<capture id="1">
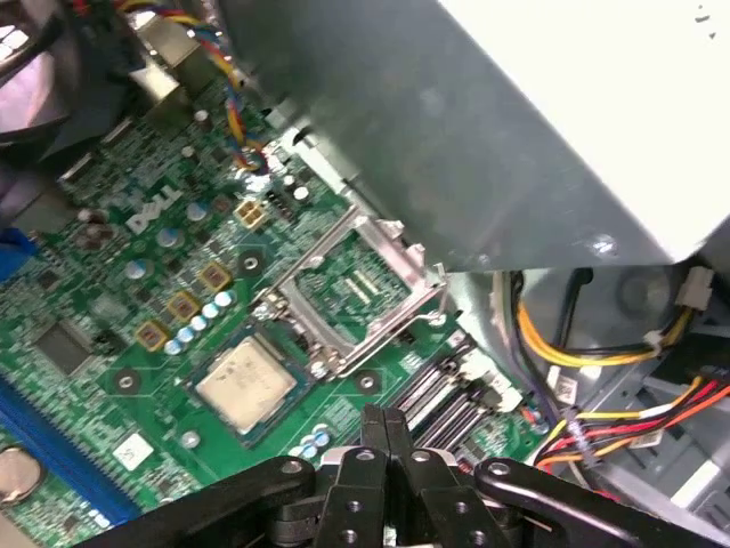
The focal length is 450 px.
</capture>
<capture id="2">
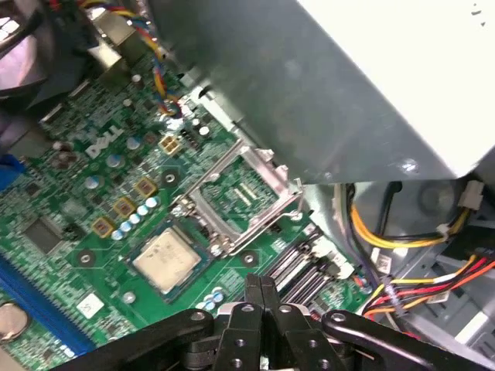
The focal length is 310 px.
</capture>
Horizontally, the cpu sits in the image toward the left.
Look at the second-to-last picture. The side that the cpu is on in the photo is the left.
